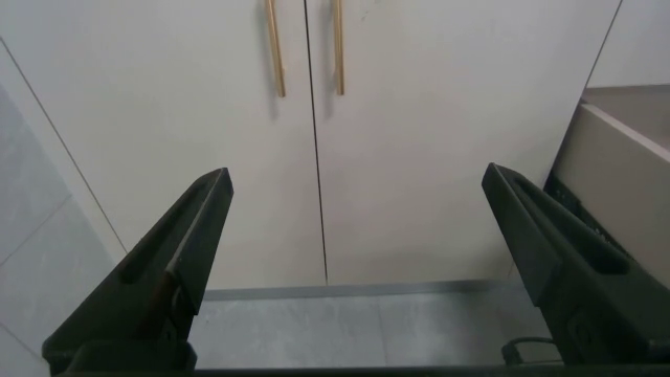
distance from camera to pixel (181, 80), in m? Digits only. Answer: 0.465
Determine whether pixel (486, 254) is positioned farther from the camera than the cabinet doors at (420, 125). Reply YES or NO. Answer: YES
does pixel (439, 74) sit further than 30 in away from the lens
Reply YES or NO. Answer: NO
